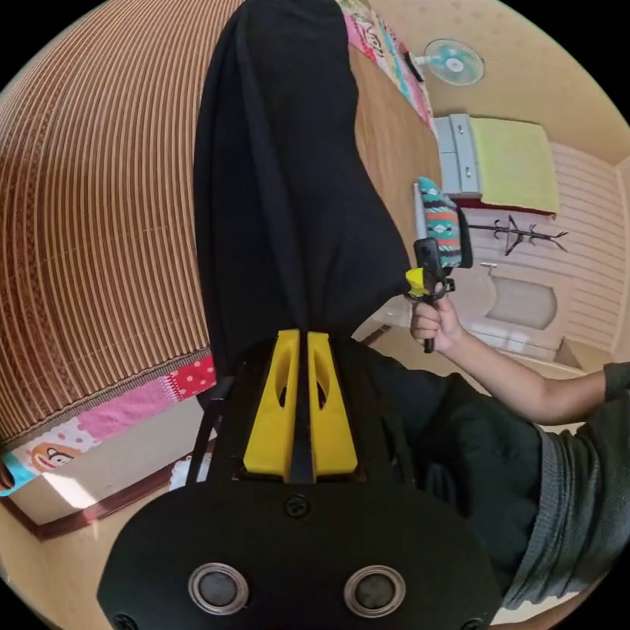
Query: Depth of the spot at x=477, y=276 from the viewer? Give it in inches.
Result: It's about 87.1 in away.
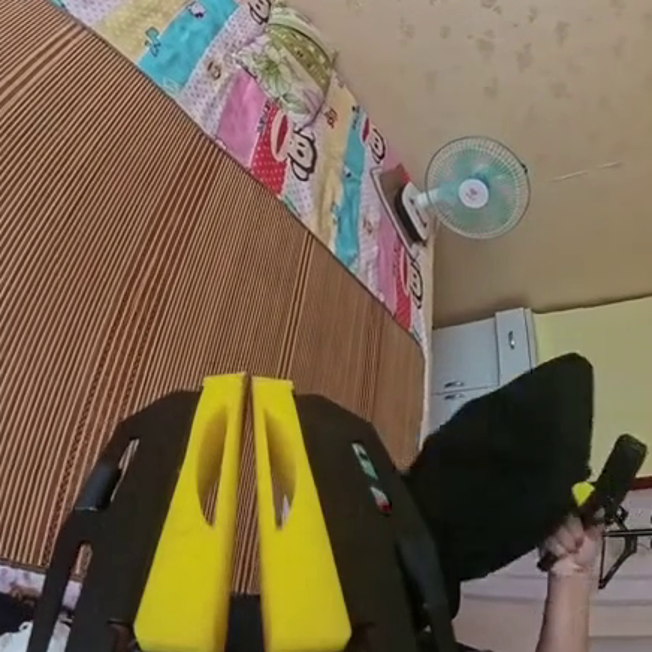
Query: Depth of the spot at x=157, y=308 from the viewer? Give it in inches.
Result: It's about 22.5 in away.
